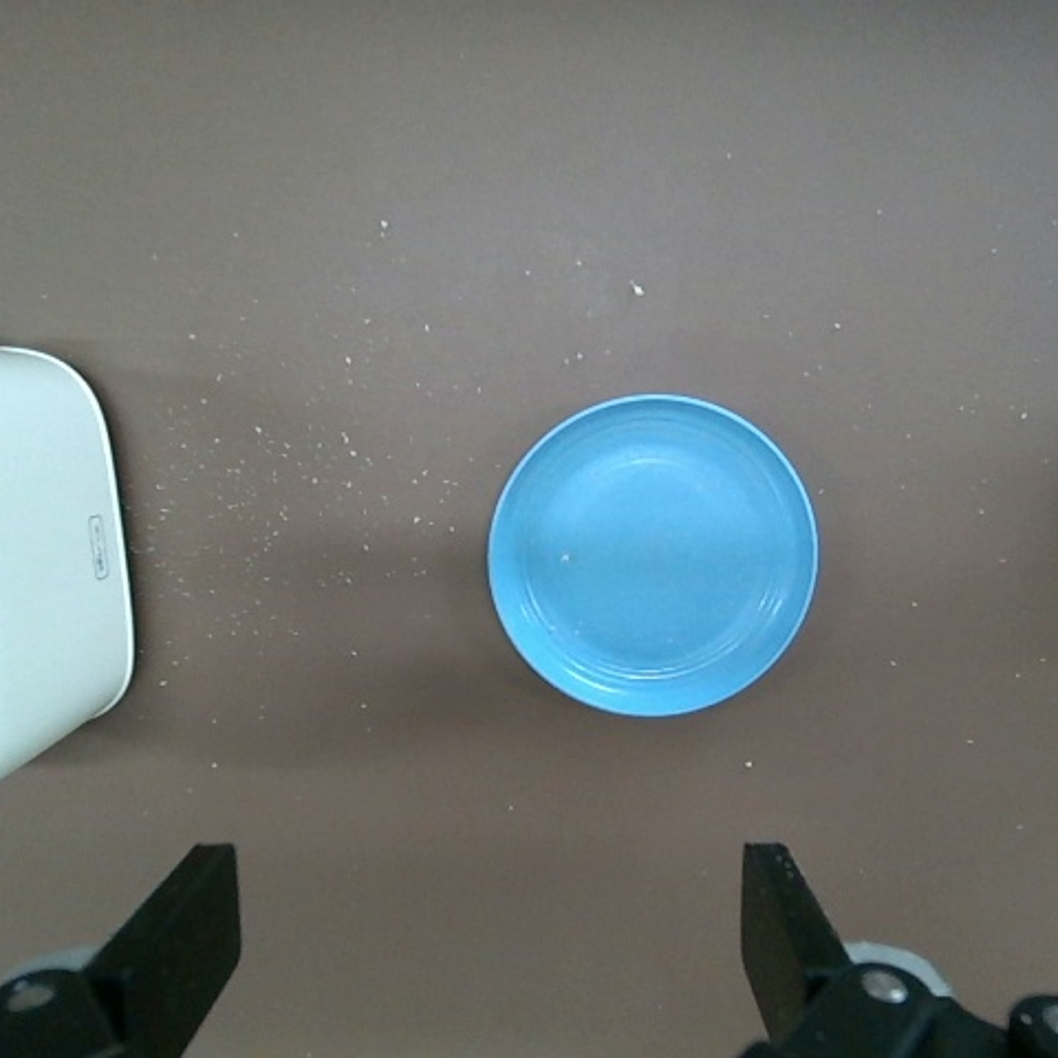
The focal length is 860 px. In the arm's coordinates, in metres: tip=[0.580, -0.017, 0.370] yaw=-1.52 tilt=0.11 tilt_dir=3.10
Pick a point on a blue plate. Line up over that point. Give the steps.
Blue plate: pixel (651, 554)
Spot straight below the gripper: (536, 519)
Error right in the image ~ 0.071 m
Error up in the image ~ -0.024 m
Image right, in the arm's axes = (cos(yaw), sin(yaw)) = (cos(-1.52), sin(-1.52)) = (0.051, -0.999)
Image up, in the arm's axes = (-sin(yaw), cos(yaw)) = (0.999, 0.051)
Move = error right * image right + error up * image up = 0.071 * (0.051, -0.999) + (-0.024) * (0.999, 0.051) = (-0.020, -0.072) m
New position = tip + move = (0.580, -0.017) + (-0.020, -0.072) = (0.560, -0.089) m
Length of the move = sqrt((-0.020)**2 + (-0.072)**2) = 0.075 m
Lined up before moving (within 0.02 m)? 0.075 >= 0.02, so no
